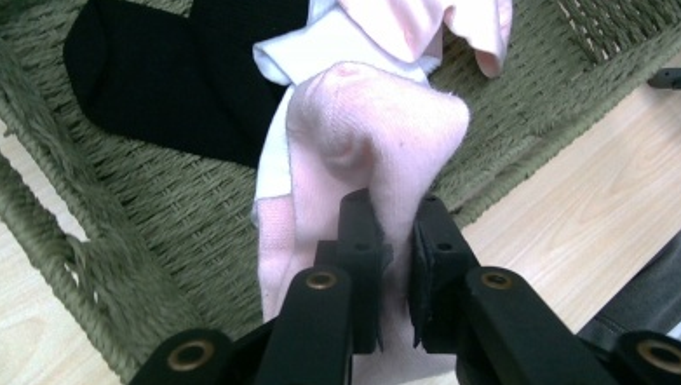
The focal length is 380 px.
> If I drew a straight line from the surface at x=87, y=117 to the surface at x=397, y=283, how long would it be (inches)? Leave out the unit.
8.6
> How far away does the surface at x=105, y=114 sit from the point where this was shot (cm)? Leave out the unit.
23.2
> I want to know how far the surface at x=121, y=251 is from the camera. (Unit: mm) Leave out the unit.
182
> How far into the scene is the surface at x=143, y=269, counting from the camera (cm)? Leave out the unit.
20.0
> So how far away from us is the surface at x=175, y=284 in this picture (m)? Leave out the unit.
0.233
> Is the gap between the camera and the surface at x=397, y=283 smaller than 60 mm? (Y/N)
N
